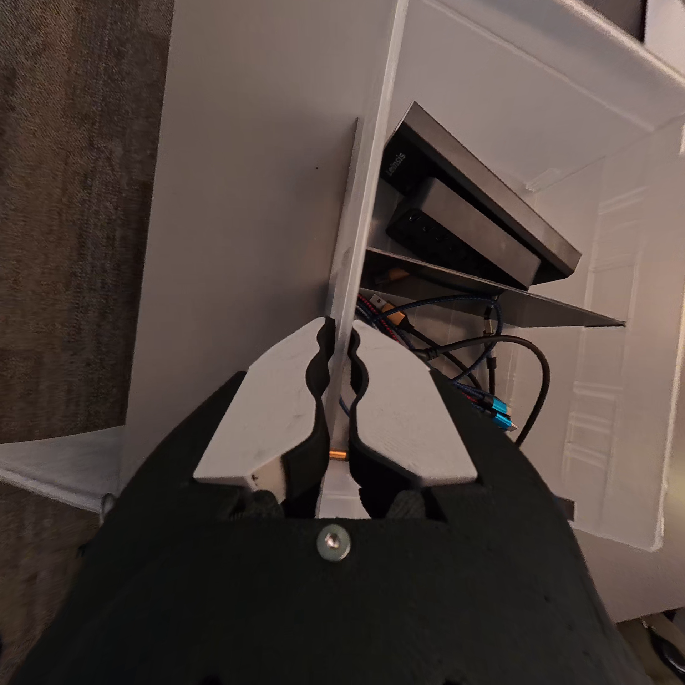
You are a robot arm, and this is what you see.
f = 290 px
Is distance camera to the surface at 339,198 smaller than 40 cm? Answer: yes
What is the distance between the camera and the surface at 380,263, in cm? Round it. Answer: The range from the camera to the surface at 380,263 is 16 cm.
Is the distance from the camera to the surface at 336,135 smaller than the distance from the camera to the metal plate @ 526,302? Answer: no
